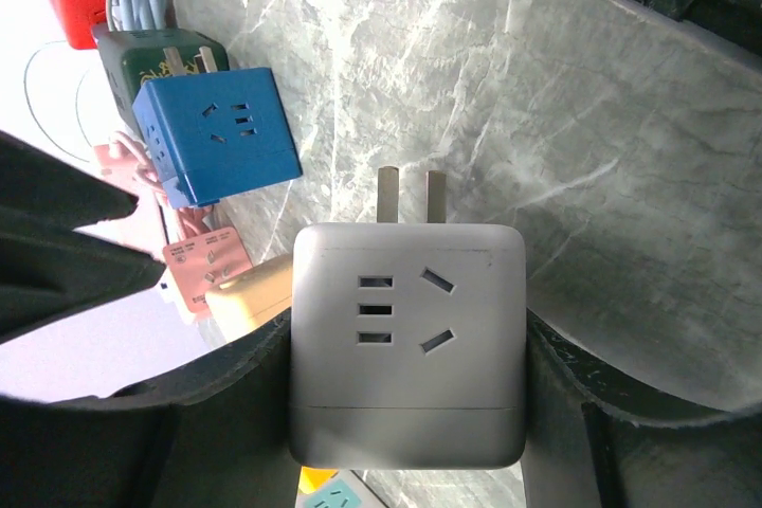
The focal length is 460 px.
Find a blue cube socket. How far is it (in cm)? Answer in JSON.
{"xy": [209, 115], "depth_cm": 21.9}
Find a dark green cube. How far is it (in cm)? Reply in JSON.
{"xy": [130, 50], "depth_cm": 24.5}
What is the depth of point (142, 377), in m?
0.707
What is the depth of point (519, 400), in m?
0.107
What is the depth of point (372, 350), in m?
0.106
